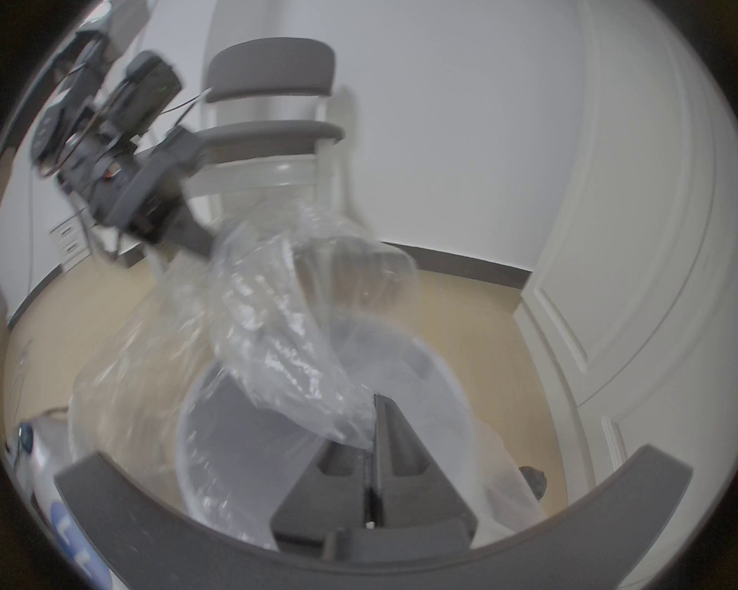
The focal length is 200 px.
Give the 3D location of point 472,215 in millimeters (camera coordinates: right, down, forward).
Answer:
(376, -292, 640)

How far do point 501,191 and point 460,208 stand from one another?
0.161 metres

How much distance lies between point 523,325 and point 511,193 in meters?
0.456

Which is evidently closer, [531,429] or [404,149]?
[531,429]

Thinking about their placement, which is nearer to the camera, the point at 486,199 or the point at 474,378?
the point at 474,378

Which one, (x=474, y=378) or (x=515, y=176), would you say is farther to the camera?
(x=515, y=176)

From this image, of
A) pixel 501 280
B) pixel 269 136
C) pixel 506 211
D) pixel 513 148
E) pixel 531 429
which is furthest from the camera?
pixel 501 280

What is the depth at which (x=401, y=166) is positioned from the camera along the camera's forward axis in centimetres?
60.1

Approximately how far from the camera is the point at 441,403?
0.461 feet

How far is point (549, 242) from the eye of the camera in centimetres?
43.1

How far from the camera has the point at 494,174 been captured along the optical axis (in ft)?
1.770

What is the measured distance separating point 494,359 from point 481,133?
695 millimetres

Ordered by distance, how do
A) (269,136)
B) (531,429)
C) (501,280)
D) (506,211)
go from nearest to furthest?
(269,136) → (531,429) → (506,211) → (501,280)

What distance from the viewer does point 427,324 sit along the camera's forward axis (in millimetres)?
552

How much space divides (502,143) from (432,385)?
76.3cm

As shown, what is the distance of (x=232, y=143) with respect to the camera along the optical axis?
189 millimetres

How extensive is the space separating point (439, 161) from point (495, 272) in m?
0.488

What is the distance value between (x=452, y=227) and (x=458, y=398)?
687 mm

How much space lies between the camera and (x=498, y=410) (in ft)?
1.133

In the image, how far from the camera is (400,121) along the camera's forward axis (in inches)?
20.13

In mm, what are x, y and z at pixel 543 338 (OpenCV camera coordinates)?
(470, 113, 423)

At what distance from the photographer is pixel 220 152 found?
0.201 m

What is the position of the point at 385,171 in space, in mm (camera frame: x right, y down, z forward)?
(57, -436, 620)
